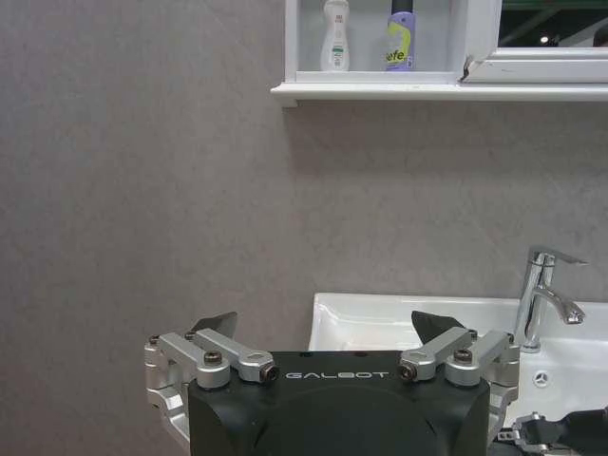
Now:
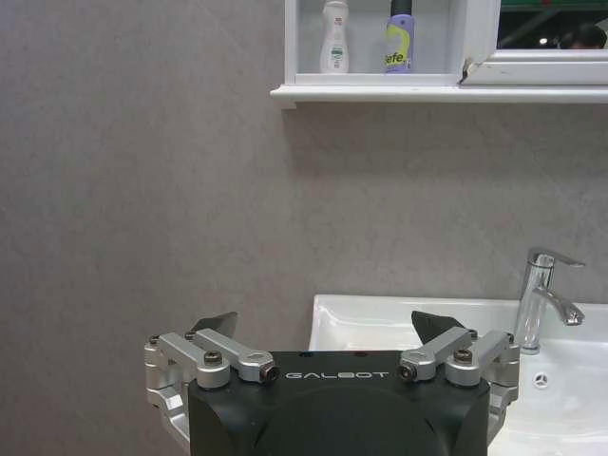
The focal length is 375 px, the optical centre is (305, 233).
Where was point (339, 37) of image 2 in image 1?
[340, 35]
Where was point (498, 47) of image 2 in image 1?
[499, 45]
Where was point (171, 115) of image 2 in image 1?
[171, 113]
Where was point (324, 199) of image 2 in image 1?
[324, 197]
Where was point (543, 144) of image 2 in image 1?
[544, 143]
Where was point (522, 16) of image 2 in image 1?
[522, 15]
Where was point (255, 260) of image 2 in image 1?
[255, 259]
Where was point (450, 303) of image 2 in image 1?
[451, 302]
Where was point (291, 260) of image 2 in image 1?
[291, 259]
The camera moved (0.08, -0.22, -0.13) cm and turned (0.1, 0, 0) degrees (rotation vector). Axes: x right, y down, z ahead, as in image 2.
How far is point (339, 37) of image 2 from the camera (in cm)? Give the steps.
In image 1: (340, 35)
Lens distortion: small
Corrected for the turn = (340, 35) rotated by (-0.1, 0, 0) degrees = (340, 36)
Disparity in x = 340 − 339 = 1 px, too small to triangulate
Depth by eye ≈ 61.3 cm
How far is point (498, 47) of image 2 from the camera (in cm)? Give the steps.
In image 1: (499, 45)
Lens distortion: small
Corrected for the turn = (499, 45) rotated by (-0.1, 0, 0) degrees = (499, 46)
Disparity in x = 499 − 498 = 1 px, too small to triangulate
Depth by eye ≈ 60.0 cm
